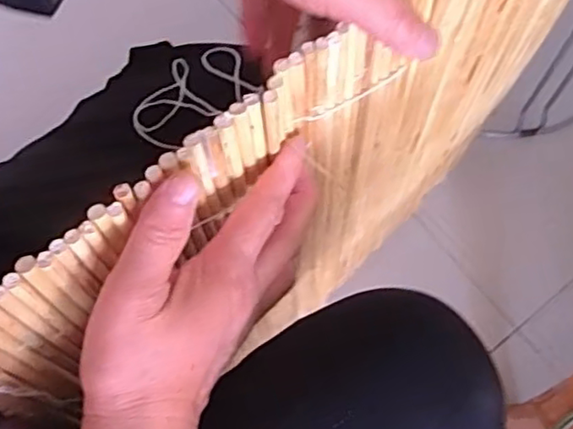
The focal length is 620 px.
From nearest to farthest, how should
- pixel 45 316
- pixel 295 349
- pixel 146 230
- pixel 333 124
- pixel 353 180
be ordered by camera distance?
pixel 146 230, pixel 45 316, pixel 295 349, pixel 333 124, pixel 353 180

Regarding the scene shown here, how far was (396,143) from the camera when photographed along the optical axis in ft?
1.47

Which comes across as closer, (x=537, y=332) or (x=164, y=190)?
(x=164, y=190)

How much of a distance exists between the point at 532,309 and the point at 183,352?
57.8 cm

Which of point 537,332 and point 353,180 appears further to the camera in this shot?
point 537,332

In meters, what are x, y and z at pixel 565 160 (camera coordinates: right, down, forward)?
(0.354, -0.068, 0.780)

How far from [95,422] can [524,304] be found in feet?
1.96

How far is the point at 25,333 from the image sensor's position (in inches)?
10.80

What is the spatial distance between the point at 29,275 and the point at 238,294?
8.7 cm

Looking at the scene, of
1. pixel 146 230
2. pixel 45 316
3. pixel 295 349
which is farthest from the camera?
pixel 295 349

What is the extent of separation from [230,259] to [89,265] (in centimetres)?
6.0

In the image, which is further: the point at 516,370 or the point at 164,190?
the point at 516,370

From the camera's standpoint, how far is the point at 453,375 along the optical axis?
0.898 feet

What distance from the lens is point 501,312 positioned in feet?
2.37

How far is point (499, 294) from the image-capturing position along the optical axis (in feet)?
2.40

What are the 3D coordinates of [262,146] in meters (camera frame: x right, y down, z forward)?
(-0.011, -0.032, 0.299)

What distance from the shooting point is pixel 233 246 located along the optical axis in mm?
282

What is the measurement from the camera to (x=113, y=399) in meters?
0.25

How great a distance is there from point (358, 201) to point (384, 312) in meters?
0.20

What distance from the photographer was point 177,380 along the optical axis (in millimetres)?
255

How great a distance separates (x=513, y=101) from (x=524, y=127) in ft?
0.12

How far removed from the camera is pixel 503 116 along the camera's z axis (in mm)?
790

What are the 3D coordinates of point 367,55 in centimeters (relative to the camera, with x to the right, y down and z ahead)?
(4.0, -7.7, 30.9)
